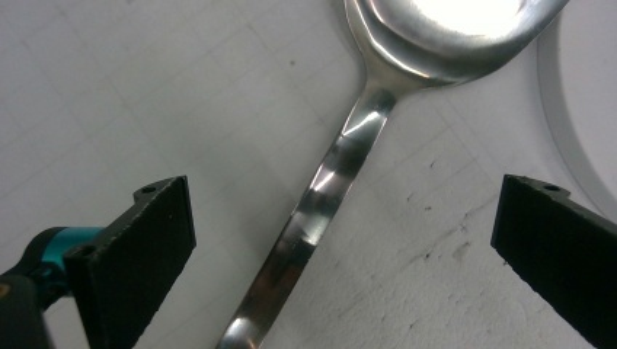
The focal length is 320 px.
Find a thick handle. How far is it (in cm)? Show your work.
Pixel: (277, 278)
Endpoints: (293, 214), (323, 231)
Span in pixels = sqrt((323 - 293)**2 + (231 - 214)**2) = 34 px
Physical span ~ 1.5 cm
Depth = focal length * physical span / span in pixels = 320 * 1.5 / 34 = 14.1 cm
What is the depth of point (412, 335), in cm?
14.5
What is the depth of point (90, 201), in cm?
14.9
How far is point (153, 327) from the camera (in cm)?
14.6
